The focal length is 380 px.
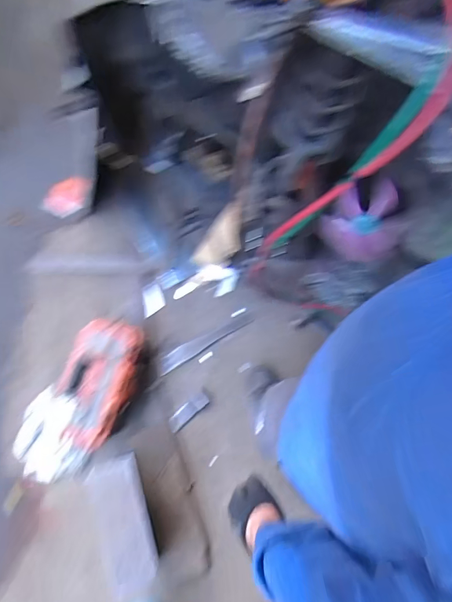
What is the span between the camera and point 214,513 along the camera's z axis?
1332 millimetres

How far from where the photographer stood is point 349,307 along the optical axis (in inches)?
58.91

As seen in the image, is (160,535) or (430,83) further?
(160,535)

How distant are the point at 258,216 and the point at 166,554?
109.9 centimetres

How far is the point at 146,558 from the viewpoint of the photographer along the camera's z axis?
109.2cm

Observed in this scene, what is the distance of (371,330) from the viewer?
385 millimetres

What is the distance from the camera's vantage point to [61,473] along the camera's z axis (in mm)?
1383

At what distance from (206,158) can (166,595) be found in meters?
1.51

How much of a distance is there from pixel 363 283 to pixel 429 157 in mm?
853

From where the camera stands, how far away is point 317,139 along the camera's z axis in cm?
88.4

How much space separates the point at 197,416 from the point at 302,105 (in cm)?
105.9

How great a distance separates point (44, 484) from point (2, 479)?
218 mm

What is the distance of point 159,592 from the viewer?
122.0 centimetres

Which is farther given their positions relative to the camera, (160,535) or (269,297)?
(269,297)

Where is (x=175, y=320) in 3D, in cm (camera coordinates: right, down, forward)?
(-19.6, 7.8, 153.8)

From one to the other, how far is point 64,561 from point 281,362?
100.0cm

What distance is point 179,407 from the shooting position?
1424 millimetres

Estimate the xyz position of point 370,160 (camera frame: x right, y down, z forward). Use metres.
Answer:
(0.253, -0.246, 0.646)

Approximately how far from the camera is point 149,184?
1.57 metres

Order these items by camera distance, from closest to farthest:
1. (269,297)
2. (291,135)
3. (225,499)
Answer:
1. (291,135)
2. (225,499)
3. (269,297)

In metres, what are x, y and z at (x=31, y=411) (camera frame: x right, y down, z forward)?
(-0.699, 0.399, 1.437)

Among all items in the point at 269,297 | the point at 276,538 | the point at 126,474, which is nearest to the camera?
the point at 276,538

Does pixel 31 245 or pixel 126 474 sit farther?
pixel 31 245
